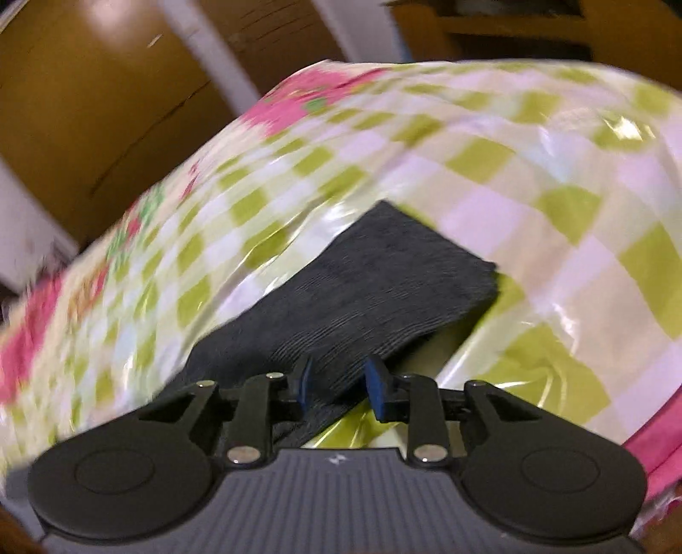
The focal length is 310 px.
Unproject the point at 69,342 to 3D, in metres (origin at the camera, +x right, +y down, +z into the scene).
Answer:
(-0.653, 0.141, 0.562)

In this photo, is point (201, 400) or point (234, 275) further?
point (234, 275)

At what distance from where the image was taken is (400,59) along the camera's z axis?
6.225 ft

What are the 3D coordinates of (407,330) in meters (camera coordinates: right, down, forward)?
(0.041, 0.026, 0.177)

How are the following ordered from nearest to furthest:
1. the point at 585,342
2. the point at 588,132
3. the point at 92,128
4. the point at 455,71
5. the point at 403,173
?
1. the point at 585,342
2. the point at 588,132
3. the point at 403,173
4. the point at 455,71
5. the point at 92,128

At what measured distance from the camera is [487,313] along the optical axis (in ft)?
0.563

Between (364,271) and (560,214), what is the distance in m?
0.155

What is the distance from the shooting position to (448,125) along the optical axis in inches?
12.11

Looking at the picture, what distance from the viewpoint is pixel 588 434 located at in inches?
1.94

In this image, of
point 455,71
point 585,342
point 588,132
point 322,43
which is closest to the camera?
point 585,342

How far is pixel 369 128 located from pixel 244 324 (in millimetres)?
313

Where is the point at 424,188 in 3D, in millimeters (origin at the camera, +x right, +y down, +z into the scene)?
(79, -87, 269)

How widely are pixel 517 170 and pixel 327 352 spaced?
21.0 cm

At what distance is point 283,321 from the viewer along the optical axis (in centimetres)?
23.1

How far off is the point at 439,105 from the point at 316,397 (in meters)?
0.364

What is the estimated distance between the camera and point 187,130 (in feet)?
6.023

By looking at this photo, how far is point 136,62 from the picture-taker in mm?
1384

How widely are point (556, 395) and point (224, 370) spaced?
218mm

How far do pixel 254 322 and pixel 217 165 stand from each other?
0.537 metres

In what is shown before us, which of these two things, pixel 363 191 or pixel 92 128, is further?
pixel 92 128

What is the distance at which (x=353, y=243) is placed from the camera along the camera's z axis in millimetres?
269

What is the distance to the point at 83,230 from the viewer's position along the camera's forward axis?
6.076ft
